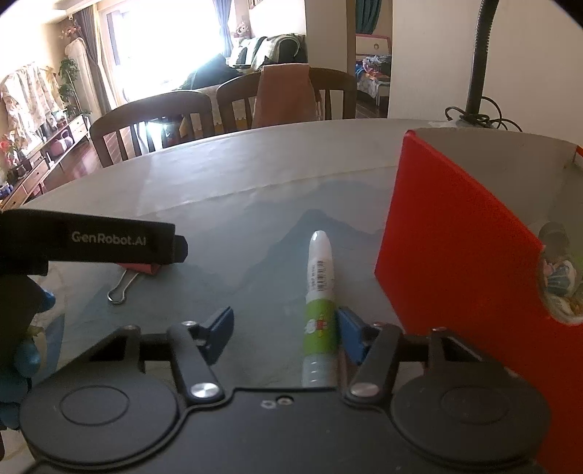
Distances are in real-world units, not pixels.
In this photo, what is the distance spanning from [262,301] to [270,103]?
28.77 inches

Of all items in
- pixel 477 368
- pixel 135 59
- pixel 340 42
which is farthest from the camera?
pixel 135 59

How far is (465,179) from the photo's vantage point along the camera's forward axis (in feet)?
0.271

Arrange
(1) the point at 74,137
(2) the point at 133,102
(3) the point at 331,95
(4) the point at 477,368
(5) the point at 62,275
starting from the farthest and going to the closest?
(1) the point at 74,137 > (3) the point at 331,95 > (2) the point at 133,102 > (5) the point at 62,275 > (4) the point at 477,368

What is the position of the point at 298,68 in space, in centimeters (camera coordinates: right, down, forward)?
(3.9, -54.0, 68.4)

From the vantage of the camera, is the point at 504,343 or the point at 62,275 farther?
the point at 62,275

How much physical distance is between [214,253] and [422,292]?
0.506ft

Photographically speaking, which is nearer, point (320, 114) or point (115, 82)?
point (320, 114)

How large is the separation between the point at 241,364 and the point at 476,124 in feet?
1.532

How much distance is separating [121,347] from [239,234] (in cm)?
15.8

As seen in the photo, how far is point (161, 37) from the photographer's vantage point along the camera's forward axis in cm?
291.2

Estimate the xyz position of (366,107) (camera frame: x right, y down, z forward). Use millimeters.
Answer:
(925, -1623, 2721)

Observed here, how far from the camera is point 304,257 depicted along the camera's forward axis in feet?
0.662

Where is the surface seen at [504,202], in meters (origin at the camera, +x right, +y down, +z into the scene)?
(0.183, -0.038, 0.170)

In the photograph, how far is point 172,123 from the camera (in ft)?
5.479

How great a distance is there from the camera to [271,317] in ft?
0.551

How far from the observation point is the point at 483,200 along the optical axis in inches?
2.98

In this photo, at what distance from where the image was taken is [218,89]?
26.19 inches

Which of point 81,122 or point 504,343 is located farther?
point 81,122

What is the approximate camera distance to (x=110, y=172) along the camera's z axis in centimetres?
35.0

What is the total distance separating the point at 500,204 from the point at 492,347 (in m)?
0.055

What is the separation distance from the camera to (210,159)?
13.05 inches

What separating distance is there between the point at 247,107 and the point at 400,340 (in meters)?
0.833
